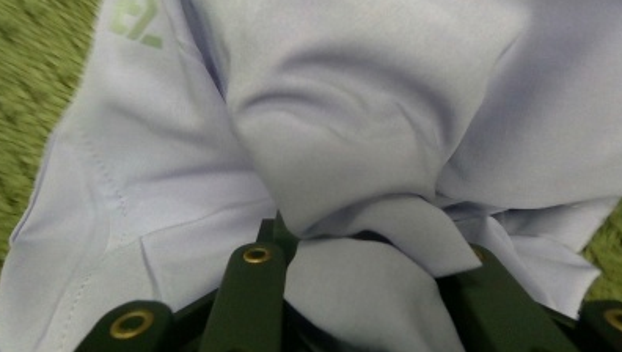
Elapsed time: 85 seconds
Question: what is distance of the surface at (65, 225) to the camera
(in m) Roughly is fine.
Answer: 0.13 metres

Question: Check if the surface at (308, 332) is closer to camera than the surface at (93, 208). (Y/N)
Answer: Y

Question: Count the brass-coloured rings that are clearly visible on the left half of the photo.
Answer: Two rings.

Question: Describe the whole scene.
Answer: A pale lavender piece of fabric is bunched up between the dark fingers of a gripper at the bottom of the view. The fabric has stitched seams and a light green marking near the top left. Behind it is a fuzzy green surface that looks like carpet.

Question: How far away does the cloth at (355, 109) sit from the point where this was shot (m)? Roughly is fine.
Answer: 0.08 metres

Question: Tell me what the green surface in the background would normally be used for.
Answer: It looks like a carpet or rug, which is normally used to cover a floor.

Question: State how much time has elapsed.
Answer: The elapsed time is 85 seconds.

